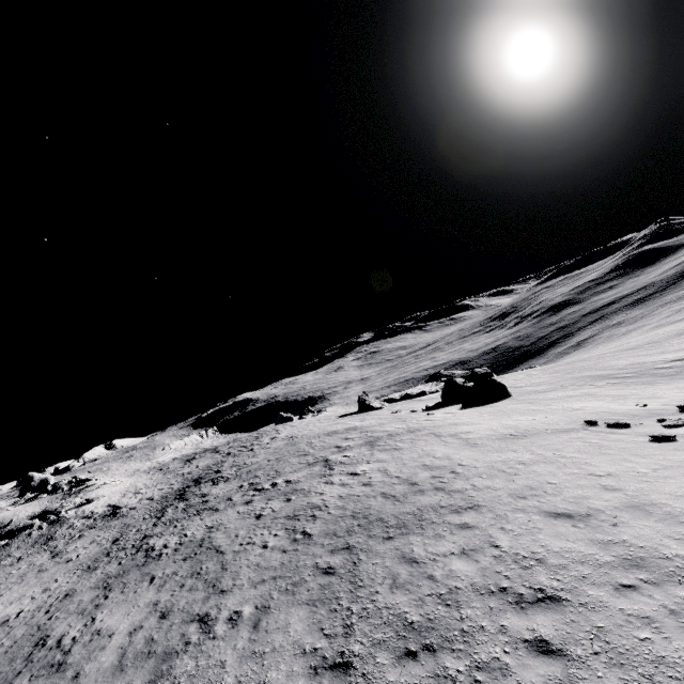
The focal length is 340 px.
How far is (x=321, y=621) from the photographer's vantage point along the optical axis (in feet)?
26.0

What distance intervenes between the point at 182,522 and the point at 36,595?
23.6 ft

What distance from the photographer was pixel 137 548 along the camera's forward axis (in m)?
18.8

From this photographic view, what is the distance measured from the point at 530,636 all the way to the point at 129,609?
43.1 feet

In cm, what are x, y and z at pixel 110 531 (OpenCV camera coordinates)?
(-1721, 1411, 2544)

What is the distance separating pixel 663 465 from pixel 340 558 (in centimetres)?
1013

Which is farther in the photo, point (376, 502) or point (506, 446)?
point (506, 446)

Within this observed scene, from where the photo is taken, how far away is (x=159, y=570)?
47.7 feet

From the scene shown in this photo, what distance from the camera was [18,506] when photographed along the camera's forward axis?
40219 mm

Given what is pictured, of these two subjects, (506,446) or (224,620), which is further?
(506,446)

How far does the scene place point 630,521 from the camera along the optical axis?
26.1 feet

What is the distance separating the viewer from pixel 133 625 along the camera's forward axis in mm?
10883

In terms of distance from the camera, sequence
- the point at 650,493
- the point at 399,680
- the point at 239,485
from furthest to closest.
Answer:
the point at 239,485
the point at 650,493
the point at 399,680

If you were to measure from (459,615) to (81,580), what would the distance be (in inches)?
781

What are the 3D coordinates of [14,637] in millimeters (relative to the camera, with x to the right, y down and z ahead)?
(-13095, 11813, 13672)

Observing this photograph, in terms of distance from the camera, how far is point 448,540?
30.6ft

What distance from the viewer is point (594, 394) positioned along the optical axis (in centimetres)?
2519

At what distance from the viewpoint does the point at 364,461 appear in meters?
18.9

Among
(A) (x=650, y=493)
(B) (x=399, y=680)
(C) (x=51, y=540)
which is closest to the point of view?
(B) (x=399, y=680)

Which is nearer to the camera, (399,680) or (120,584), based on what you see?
(399,680)

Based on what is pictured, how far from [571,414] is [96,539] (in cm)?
3313

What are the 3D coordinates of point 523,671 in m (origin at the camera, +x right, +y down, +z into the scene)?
(2.83, 5.14, 5.34)

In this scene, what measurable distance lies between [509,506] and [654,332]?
7489 cm
